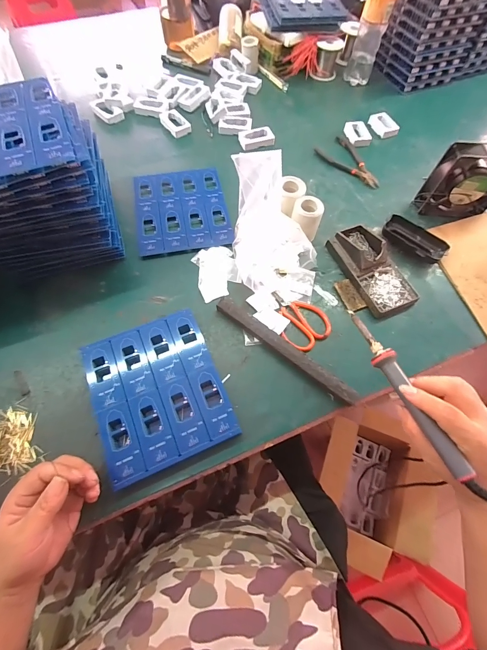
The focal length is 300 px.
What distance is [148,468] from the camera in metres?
0.367

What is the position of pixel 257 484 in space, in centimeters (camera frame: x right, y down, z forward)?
(2.3, 26.5, 50.6)

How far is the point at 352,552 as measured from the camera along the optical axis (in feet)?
2.882

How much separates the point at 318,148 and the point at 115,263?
18.84 inches

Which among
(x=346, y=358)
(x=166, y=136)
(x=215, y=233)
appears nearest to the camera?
(x=346, y=358)

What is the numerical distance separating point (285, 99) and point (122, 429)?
0.786 meters

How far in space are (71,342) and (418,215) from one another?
2.103 ft

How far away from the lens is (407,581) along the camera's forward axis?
34.99 inches

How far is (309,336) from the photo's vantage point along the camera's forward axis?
1.492ft

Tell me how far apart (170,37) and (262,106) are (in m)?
0.332

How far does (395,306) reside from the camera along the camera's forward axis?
0.478 metres

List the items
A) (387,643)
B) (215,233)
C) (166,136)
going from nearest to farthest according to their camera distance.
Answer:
1. (387,643)
2. (215,233)
3. (166,136)

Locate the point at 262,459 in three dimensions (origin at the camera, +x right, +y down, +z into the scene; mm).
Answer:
(32, 231, 524)

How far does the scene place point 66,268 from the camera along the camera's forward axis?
1.599ft

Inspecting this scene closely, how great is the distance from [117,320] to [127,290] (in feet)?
0.184

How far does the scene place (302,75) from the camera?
2.457 feet

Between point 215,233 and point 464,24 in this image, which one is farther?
point 464,24

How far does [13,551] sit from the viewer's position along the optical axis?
28.5 cm

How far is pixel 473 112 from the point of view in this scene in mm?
743

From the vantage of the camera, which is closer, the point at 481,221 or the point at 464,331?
the point at 464,331

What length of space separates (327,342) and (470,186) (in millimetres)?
369

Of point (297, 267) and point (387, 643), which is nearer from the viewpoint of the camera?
point (387, 643)

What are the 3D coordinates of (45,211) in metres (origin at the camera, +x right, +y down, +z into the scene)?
(-0.249, -0.143, 0.383)
